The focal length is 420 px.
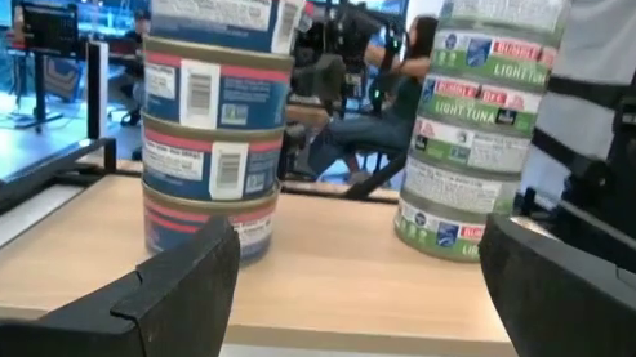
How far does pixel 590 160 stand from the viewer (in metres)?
0.798

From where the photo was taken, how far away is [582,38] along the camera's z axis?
2.777m

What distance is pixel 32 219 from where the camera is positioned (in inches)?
10.25

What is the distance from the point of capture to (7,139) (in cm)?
368.2

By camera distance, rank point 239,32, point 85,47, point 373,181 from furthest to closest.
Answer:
point 85,47, point 373,181, point 239,32

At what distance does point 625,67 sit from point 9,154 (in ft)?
14.626

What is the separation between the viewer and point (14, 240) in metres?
0.239

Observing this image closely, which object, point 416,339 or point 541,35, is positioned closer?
point 416,339

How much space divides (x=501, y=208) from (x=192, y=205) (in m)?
0.211

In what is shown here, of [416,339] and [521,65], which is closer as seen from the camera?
[416,339]

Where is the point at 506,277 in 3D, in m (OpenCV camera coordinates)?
(0.042, 0.022, 0.093)

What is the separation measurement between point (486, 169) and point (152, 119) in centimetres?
21.4

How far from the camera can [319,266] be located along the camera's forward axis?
26.4 cm

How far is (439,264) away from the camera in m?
0.293

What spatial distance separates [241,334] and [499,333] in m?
0.134

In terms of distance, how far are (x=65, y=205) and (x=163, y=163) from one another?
0.122 m

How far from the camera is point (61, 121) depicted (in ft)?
14.766

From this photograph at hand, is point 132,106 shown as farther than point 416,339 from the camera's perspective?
Yes

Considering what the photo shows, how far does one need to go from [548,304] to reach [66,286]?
0.694 ft

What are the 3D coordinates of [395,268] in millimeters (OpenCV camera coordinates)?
(51, 59, 277)

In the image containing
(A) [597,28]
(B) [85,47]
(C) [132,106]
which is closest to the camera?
(A) [597,28]

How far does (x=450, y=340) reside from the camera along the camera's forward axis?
0.693 ft

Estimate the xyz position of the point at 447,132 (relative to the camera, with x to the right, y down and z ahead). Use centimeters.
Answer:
(8.9, -3.2, 28.6)
